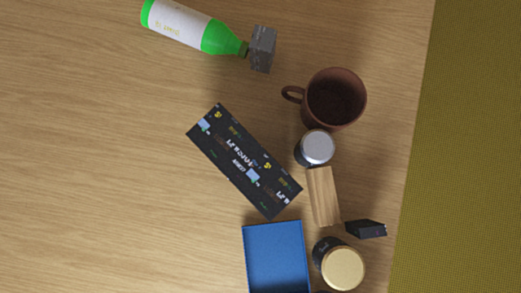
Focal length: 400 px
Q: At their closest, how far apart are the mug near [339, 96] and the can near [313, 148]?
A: About 0.007 meters
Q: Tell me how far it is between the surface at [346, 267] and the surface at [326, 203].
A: About 0.107 meters
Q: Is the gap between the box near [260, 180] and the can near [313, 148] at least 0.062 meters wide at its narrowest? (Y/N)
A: N
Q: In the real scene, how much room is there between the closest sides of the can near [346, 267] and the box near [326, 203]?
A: About 0.026 meters
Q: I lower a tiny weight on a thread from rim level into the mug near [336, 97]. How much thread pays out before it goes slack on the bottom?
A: About 0.121 meters
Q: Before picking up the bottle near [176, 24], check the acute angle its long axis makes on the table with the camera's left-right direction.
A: About 23°
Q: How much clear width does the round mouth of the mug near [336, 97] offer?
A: About 0.090 meters
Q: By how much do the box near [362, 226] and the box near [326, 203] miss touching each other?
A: About 0.018 meters
